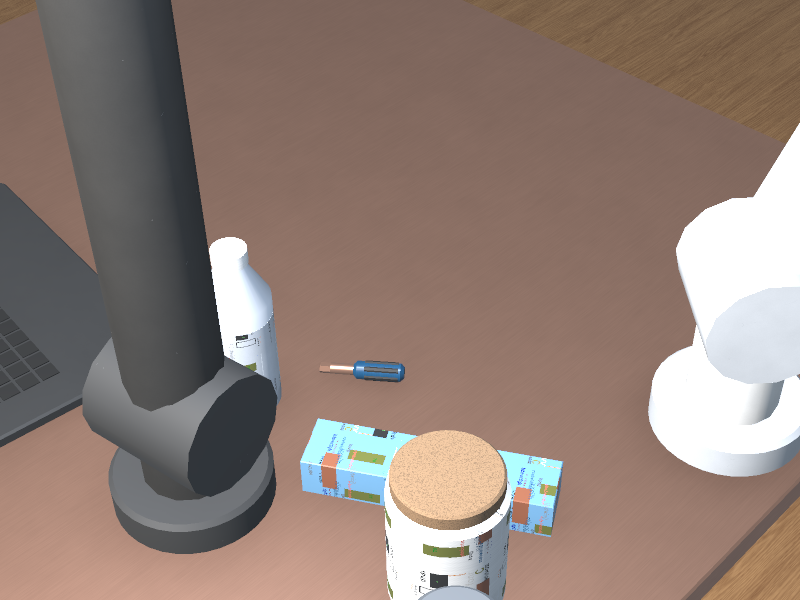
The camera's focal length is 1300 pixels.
What's the 3D distance the jar at pixel 446,516 to the screwdriver at pixel 367,370 in centimetres? -> 29.0 cm.
Tell me how far it is between the spot at pixel 146,12 and the spot at pixel 252,399. (in centimetres) -> 33.1 cm.
Figure out whether the jar at pixel 446,516 or the screwdriver at pixel 367,370 is nearer the camera. -> The jar.
So how much further back is the spot at pixel 533,208 than the spot at pixel 154,157, then in centimetres? -> 53.9 cm.
Taking depth into account, what's the distance between the spot at pixel 1,386 and the spot at pixel 154,157 in centimetres? -> 42.2 cm.
